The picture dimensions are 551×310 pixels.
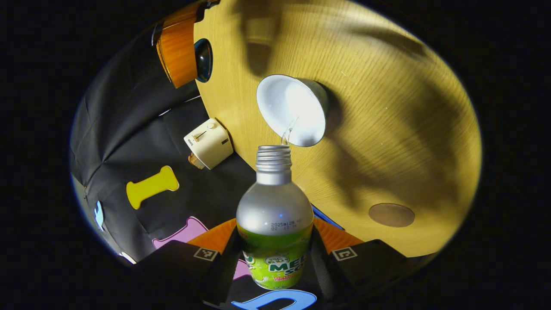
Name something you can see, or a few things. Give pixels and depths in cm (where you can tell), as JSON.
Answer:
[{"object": "white teacup", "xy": [290, 110], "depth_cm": 12.5}, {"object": "silver water bottle", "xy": [274, 206]}, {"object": "brown round coaster", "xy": [391, 214]}]

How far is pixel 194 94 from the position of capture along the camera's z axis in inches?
20.58

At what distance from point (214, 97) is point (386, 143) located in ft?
1.37

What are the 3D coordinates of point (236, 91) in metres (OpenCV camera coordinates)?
(-0.082, -0.146, 0.235)

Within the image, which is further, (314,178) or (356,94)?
(314,178)

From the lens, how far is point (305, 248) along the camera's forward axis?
0.09 meters

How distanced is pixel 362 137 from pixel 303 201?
0.305 ft

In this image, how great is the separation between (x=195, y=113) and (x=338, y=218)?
0.82 metres

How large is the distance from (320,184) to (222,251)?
0.764ft

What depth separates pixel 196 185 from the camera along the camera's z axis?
45.1cm

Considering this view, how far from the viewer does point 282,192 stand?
9.1 centimetres

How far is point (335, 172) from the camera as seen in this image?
0.20 m

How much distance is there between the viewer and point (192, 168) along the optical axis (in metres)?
0.49

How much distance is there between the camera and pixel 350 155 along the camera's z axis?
0.499ft

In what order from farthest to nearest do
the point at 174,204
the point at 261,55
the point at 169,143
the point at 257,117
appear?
the point at 169,143, the point at 174,204, the point at 257,117, the point at 261,55

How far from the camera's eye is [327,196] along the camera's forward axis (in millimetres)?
277

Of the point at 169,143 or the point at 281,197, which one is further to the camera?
the point at 169,143

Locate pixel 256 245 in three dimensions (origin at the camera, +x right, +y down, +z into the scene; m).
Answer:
(-0.016, 0.072, 0.080)
